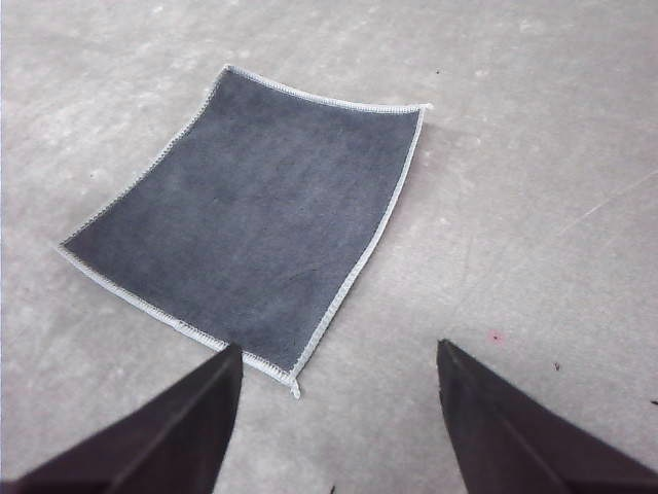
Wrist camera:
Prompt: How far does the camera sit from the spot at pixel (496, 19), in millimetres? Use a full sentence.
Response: The spot at pixel (496, 19) appears at a camera distance of 491 millimetres.

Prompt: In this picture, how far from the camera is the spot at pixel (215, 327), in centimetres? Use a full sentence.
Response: The estimated depth of the spot at pixel (215, 327) from the camera is 32.0 centimetres.

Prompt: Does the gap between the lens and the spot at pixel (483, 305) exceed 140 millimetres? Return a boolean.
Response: True

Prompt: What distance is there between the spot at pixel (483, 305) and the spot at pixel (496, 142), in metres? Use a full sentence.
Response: The spot at pixel (483, 305) and the spot at pixel (496, 142) sit about 0.154 metres from each other.

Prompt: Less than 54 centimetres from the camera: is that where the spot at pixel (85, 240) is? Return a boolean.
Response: True

